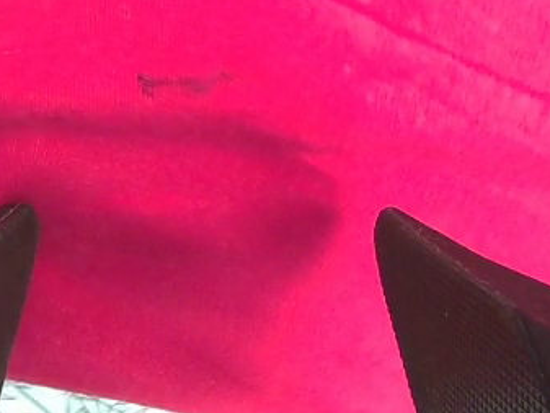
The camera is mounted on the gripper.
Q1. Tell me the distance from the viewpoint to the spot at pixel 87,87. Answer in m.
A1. Looks like 0.136 metres.

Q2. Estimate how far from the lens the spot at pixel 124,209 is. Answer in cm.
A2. Roughly 14.8 centimetres from the viewpoint.

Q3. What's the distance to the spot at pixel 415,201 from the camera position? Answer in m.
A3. Looks like 0.172 metres.

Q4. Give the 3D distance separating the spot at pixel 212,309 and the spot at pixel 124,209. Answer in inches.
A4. roughly 1.4 inches

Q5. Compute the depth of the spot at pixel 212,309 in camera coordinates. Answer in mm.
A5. Depth: 164 millimetres.

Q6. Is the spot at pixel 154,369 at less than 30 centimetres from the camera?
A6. yes

